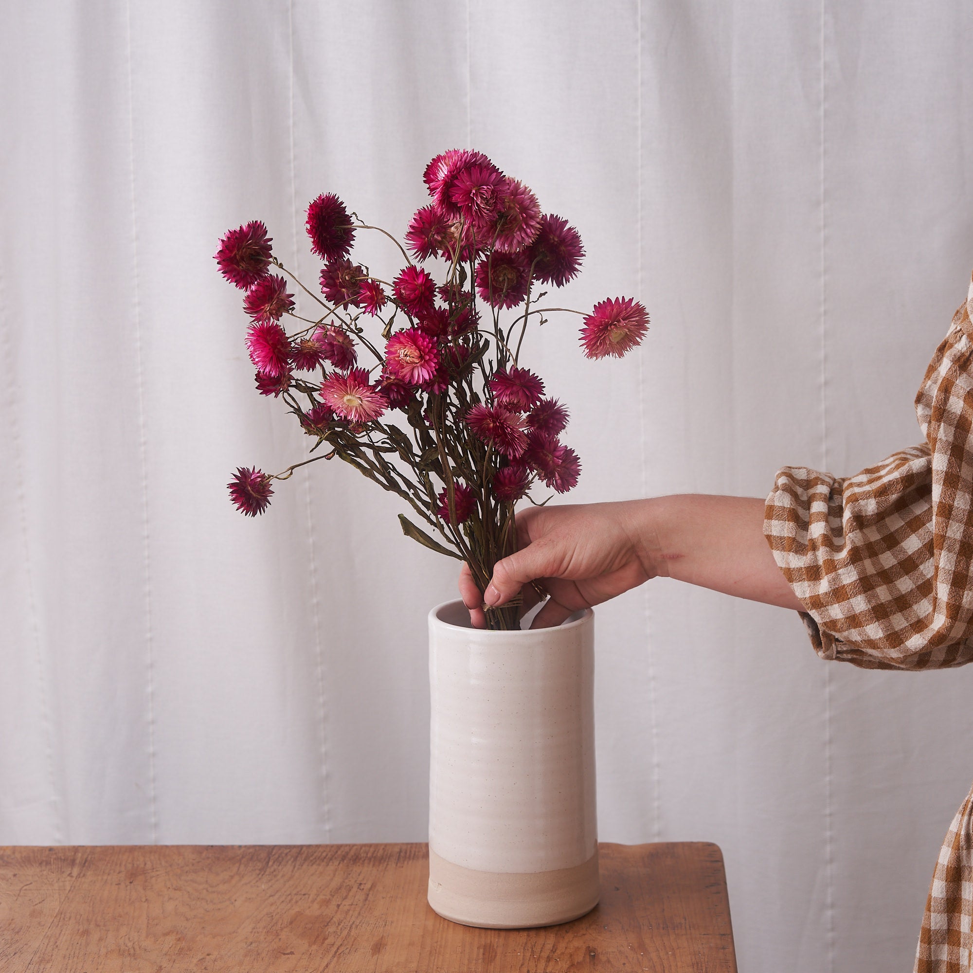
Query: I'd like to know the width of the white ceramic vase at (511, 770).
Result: 11.3 cm
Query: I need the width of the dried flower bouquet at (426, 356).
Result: I'd estimate 29.9 cm.
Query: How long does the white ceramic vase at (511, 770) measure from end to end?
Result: I make the white ceramic vase at (511, 770) about 20.2 cm.
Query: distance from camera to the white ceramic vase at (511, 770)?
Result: About 103.6 cm.
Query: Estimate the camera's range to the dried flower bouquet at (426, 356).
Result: 97.1 cm.
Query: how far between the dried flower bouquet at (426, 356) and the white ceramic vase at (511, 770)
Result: Around 29.1 cm, point to point.
